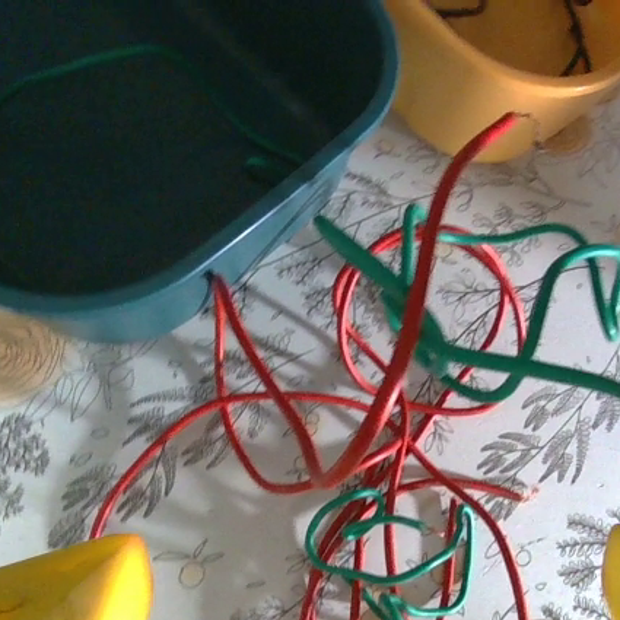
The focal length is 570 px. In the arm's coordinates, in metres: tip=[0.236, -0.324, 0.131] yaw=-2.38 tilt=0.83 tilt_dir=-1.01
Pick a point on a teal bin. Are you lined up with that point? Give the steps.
Teal bin: at (83, 204)
Going straight down, the gripper lands at: (311, 560)
Offset right in the picture ≈ -0.091 m
Offset up in the picture ≈ 0.129 m
Picture right, in the arm's axes = (cos(yaw), sin(yaw)) = (cos(-2.38), sin(-2.38)) = (-0.724, -0.690)
Picture up, in the arm's axes = (-sin(yaw), cos(yaw)) = (0.690, -0.724)
Move = offset right * picture right + offset up * picture up = -0.091 * (-0.724, -0.690) + 0.129 * (0.690, -0.724) = (0.155, -0.031) m
Goal = tip + move = (0.236, -0.324) + (0.155, -0.031) = (0.391, -0.355) m
Length of the move = sqrt(0.155^2 + (-0.031)^2) = 0.158 m
Lined up (within 0.02 m)? 0.158 >= 0.02, so no
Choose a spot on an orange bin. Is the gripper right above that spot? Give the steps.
Orange bin: at (487, 64)
Going straight down, the gripper lands at: (311, 560)
Offset right in the picture ≈ 0.051 m
Offset up in the picture ≈ 0.158 m
Picture right, in the arm's axes = (cos(yaw), sin(yaw)) = (cos(-2.38), sin(-2.38)) = (-0.724, -0.690)
Picture up, in the arm's axes = (-sin(yaw), cos(yaw)) = (0.690, -0.724)
Move = offset right * picture right + offset up * picture up = 0.051 * (-0.724, -0.690) + 0.158 * (0.690, -0.724) = (0.072, -0.150) m
Goal = tip + move = (0.236, -0.324) + (0.072, -0.150) = (0.308, -0.474) m
Length of the move = sqrt(0.072^2 + (-0.150)^2) = 0.166 m
Lined up (within 0.02 m)? 0.166 >= 0.02, so no
